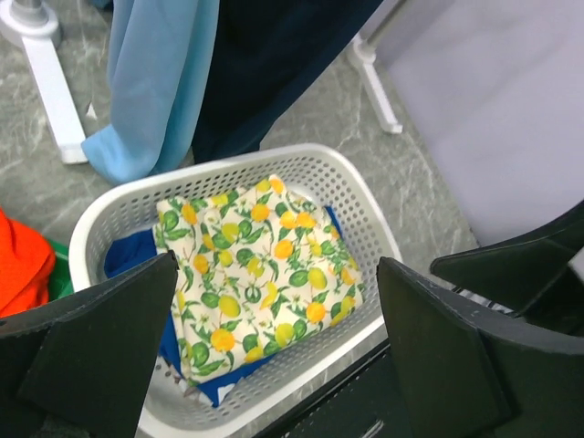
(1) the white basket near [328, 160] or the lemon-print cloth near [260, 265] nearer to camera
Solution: The lemon-print cloth is nearer the lens.
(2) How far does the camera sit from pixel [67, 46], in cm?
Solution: Looks like 43.9 cm.
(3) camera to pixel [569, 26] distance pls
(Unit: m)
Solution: Close to 0.561 m.
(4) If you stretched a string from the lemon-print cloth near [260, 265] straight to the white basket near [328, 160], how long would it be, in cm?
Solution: roughly 17.9 cm
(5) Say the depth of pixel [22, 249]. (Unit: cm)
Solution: I'd estimate 27.8 cm.
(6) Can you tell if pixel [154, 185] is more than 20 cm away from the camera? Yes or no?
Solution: yes
